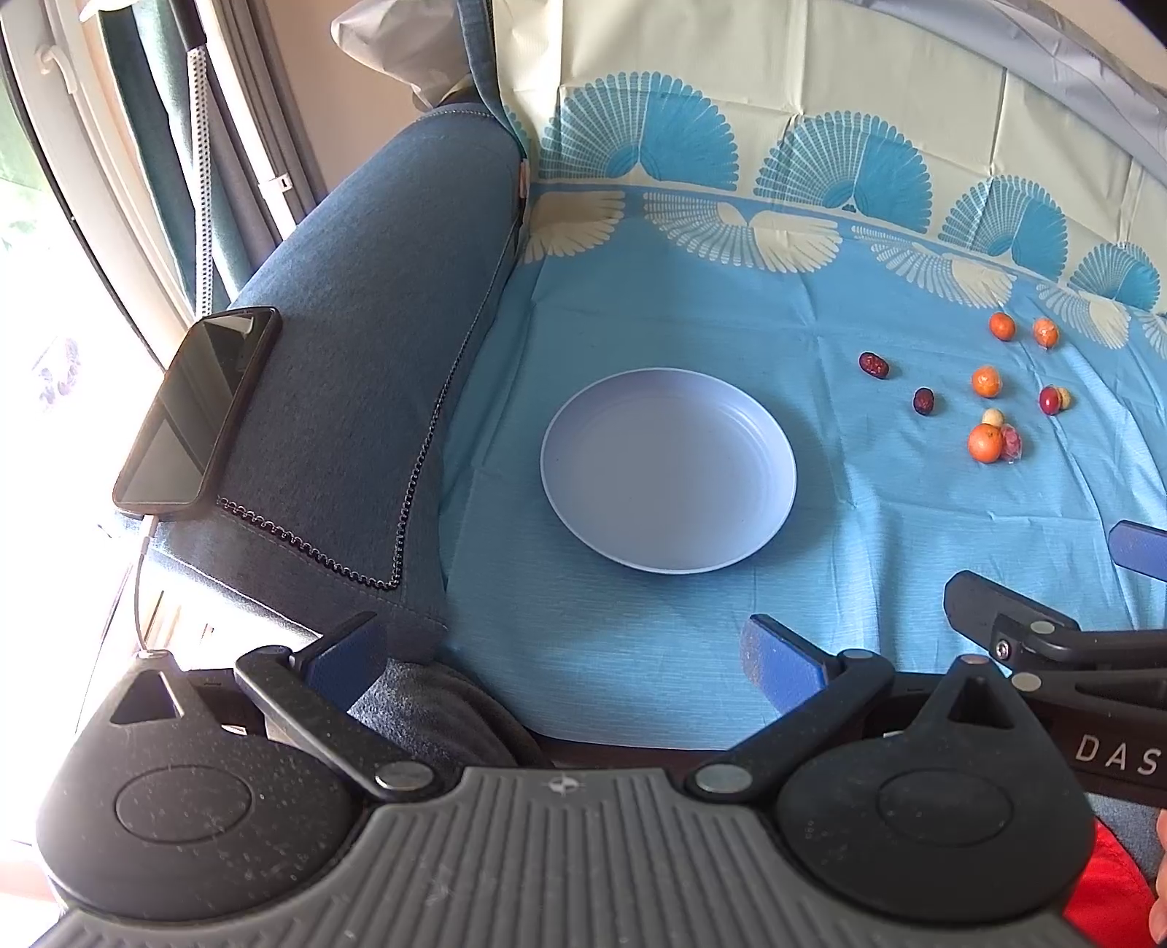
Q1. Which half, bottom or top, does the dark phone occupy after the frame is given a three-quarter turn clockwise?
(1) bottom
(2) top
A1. 1

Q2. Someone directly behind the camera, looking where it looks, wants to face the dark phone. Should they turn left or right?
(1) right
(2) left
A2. 2

